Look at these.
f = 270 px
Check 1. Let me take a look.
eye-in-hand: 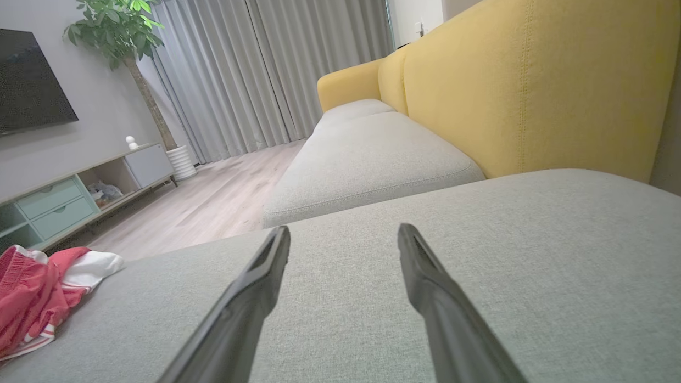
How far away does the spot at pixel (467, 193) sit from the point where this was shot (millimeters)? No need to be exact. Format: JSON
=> {"estimate_mm": 415}
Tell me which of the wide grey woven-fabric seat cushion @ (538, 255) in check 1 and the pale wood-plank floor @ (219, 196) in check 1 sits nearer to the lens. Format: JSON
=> {"estimate": "wide grey woven-fabric seat cushion"}
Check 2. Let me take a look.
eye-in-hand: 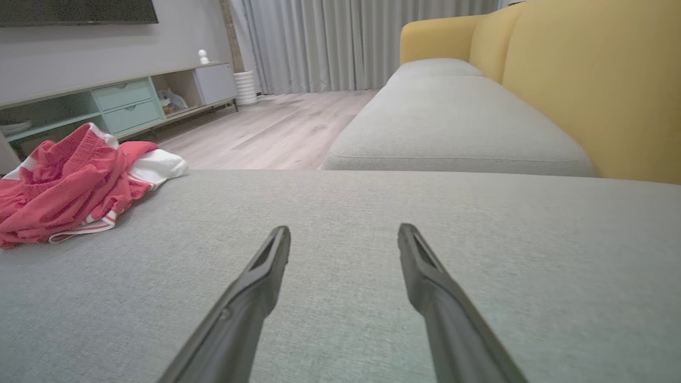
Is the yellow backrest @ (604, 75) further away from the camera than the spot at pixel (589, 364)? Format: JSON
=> {"estimate": true}
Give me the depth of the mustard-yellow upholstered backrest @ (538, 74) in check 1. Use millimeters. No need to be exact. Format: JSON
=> {"estimate_mm": 485}
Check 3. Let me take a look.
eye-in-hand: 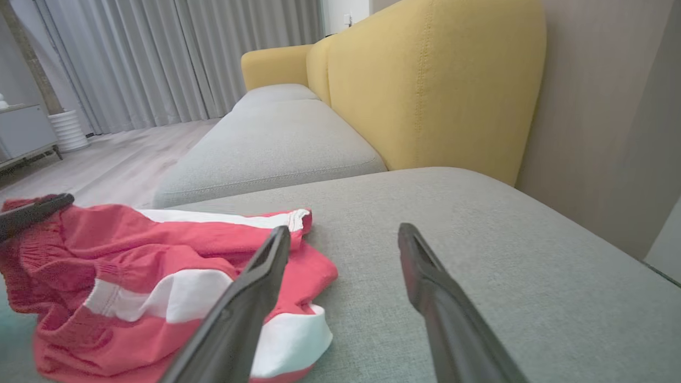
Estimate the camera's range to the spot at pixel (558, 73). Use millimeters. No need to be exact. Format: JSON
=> {"estimate_mm": 572}
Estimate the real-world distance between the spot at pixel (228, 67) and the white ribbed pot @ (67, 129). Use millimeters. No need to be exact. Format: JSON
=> {"estimate_mm": 1730}
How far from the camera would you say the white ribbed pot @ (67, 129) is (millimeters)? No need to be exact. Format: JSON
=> {"estimate_mm": 2527}
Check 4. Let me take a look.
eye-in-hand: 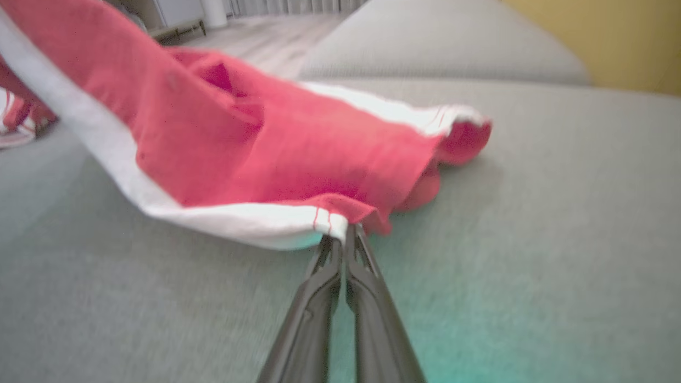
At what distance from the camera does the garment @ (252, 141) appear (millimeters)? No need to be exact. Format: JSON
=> {"estimate_mm": 143}
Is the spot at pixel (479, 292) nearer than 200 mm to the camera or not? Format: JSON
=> {"estimate": true}
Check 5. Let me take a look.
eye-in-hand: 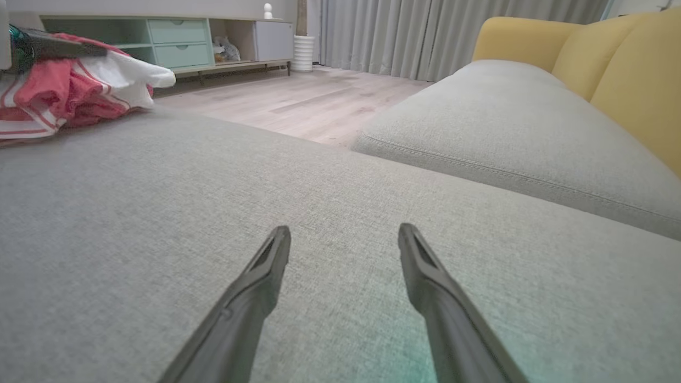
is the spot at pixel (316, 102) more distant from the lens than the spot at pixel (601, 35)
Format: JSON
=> {"estimate": true}
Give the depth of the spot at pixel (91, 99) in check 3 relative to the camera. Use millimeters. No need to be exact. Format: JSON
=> {"estimate_mm": 3106}
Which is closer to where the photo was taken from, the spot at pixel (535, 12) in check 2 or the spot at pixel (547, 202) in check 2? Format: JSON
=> {"estimate": "spot at pixel (547, 202) in check 2"}
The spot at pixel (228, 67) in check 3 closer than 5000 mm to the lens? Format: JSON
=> {"estimate": true}
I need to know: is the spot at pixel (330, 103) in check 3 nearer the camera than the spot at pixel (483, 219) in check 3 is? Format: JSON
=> {"estimate": false}
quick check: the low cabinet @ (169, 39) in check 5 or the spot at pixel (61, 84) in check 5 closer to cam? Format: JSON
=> {"estimate": "spot at pixel (61, 84) in check 5"}
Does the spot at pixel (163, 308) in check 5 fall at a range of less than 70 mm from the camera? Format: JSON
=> {"estimate": false}
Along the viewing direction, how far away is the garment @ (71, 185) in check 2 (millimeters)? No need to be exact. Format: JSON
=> {"estimate_mm": 306}
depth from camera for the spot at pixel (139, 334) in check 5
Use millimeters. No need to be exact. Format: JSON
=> {"estimate_mm": 100}
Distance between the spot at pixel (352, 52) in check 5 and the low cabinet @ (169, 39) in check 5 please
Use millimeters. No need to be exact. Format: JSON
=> {"estimate_mm": 2298}
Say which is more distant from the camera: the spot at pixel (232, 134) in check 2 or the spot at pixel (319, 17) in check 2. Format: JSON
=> {"estimate": "spot at pixel (319, 17) in check 2"}
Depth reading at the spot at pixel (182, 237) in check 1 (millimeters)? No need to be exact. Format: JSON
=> {"estimate_mm": 1568}
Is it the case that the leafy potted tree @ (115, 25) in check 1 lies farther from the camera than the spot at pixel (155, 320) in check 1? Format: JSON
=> {"estimate": true}
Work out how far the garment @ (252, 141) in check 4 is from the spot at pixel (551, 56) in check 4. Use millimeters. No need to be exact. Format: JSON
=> {"estimate_mm": 585}
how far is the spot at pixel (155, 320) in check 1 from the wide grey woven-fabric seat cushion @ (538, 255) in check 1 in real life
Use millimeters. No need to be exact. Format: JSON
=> {"estimate_mm": 412}
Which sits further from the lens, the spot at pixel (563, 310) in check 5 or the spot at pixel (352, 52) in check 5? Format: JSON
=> {"estimate": "spot at pixel (352, 52) in check 5"}
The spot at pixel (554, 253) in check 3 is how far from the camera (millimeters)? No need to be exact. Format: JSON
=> {"estimate_mm": 261}
